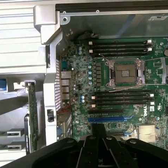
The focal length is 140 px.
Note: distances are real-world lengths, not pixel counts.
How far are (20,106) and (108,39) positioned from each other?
0.291 meters

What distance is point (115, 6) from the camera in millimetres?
207

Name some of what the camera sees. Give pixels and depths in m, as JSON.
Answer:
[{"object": "motherboard", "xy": [157, 70], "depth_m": 0.350}, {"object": "processor socket", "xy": [124, 73], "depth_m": 0.353}]

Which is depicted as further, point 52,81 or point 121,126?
point 121,126

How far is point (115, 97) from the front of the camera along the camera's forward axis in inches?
13.95

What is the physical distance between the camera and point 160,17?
237mm

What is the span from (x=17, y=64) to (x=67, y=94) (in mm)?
171

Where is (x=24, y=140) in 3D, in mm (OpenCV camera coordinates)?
(-163, 155, 373)

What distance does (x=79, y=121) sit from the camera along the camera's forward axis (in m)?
0.359

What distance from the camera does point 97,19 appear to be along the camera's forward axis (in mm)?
240

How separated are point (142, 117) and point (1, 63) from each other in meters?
0.408

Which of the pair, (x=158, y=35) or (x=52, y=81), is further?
(x=158, y=35)

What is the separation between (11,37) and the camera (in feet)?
1.264

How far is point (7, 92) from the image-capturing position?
37.6cm

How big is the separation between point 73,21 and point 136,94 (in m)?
0.234

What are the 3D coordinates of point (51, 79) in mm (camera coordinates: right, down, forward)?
(-50, -7, 213)

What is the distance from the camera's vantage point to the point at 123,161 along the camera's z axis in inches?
2.92

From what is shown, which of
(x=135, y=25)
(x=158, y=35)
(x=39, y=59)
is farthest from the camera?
(x=39, y=59)
